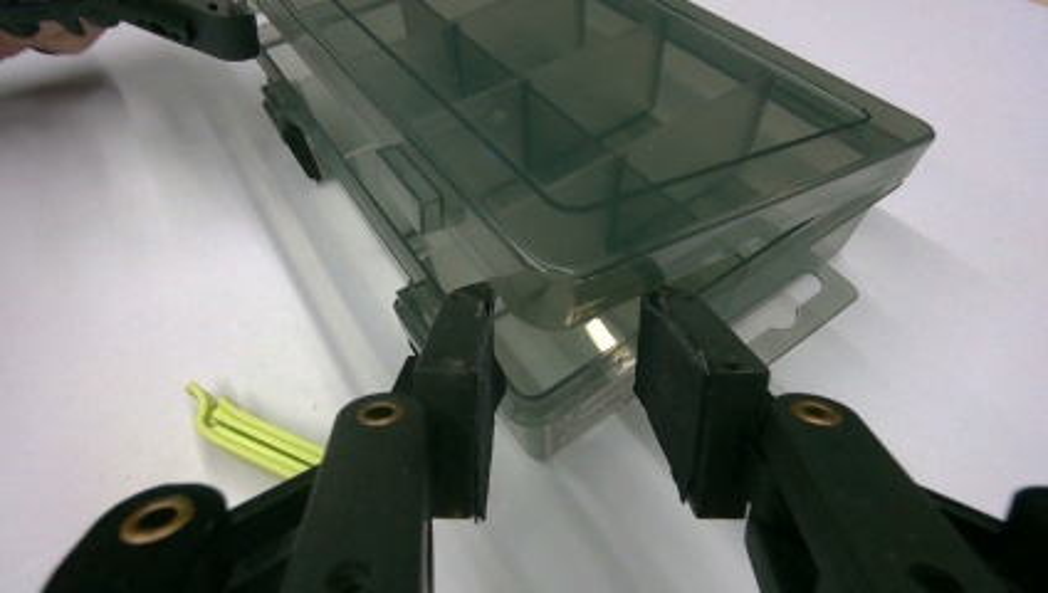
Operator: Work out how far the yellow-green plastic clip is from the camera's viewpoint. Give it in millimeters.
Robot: 137 millimeters.
